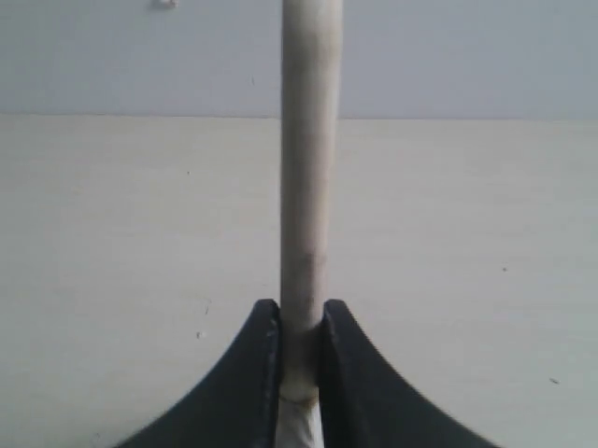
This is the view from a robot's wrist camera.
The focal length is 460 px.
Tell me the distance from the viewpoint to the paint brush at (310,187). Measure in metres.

0.086 m.

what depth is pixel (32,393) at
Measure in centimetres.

25.9 cm.

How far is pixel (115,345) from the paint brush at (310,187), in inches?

9.6 in.

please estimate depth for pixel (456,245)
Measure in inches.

13.6 in.

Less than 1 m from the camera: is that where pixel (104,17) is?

Yes.

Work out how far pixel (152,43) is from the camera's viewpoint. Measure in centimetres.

48.3 cm.

